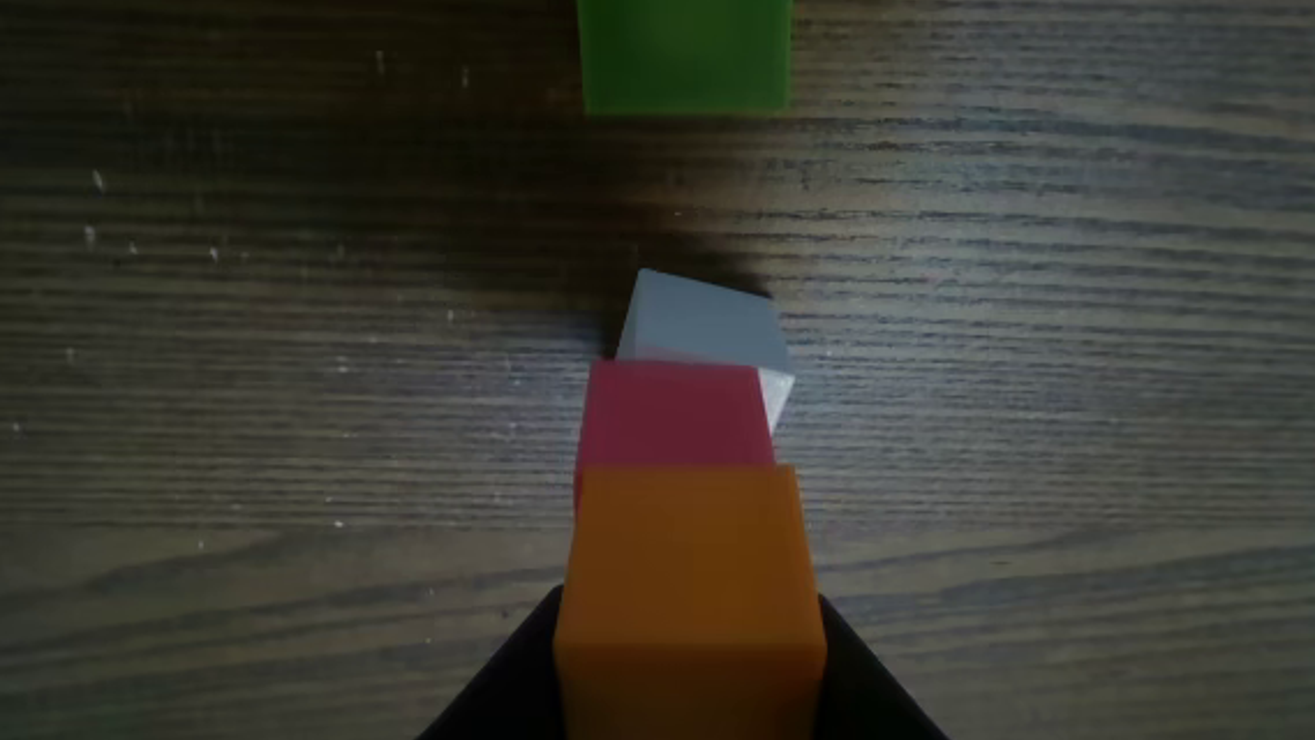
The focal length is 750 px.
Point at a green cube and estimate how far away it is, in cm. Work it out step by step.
Position in the image: (685, 21)
Endpoints: (578, 27), (791, 27)
Size in pixels = 791 - 578 = 213 px
Physical size ~ 2.5 cm
Depth = focal length * physical size / size in pixels = 750 * 2.5 / 213 = 8.8 cm
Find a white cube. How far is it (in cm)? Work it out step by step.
Position in the image: (706, 322)
Endpoints: (631, 299), (794, 377)
Size in pixels = sqrt((794 - 631)**2 + (377 - 299)**2) = 181 px
Physical size ~ 3.0 cm
Depth = focal length * physical size / size in pixels = 750 * 3.0 / 181 = 12.4 cm
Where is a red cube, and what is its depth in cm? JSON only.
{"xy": [678, 422], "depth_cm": 10.1}
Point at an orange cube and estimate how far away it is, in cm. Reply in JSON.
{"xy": [692, 586], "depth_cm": 7.6}
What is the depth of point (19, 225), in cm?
12.8
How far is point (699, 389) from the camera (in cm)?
10.7
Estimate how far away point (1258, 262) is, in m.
0.137
